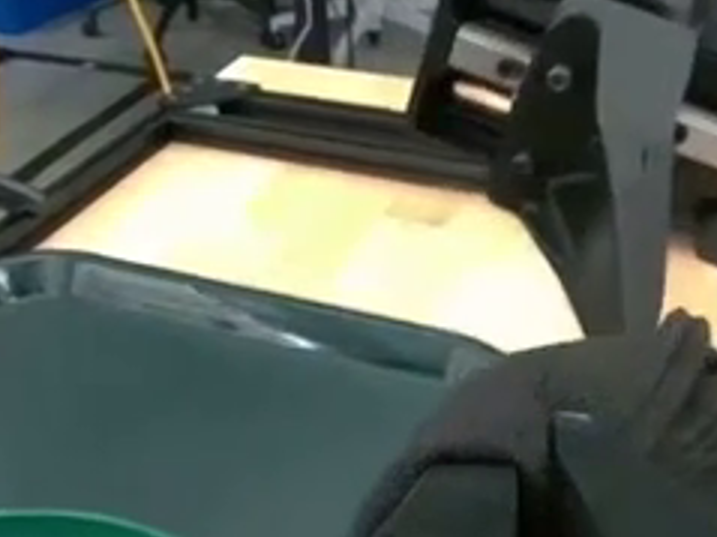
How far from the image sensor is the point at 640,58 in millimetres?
205

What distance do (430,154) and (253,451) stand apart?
305 millimetres

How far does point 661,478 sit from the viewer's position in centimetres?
8.5

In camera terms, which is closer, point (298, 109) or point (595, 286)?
point (595, 286)

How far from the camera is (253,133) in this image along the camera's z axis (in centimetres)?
75.1

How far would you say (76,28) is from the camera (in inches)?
136.09

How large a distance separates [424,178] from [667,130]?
1.638ft

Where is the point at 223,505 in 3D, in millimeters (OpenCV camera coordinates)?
(-61, 109, 444)

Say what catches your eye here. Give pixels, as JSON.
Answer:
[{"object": "black cloth", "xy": [676, 421]}]

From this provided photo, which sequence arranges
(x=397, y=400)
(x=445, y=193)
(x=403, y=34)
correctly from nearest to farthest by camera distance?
(x=397, y=400), (x=445, y=193), (x=403, y=34)

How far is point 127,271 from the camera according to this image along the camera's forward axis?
1.898ft

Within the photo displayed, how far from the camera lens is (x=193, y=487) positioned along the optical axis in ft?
1.490

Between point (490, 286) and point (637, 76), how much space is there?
0.390 m

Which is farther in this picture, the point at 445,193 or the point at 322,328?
the point at 445,193

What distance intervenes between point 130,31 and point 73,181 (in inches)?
114.72

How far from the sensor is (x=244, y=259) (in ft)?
2.047

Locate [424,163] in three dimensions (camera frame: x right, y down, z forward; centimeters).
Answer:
(4.8, -7.5, 70.0)

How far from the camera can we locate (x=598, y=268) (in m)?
0.203
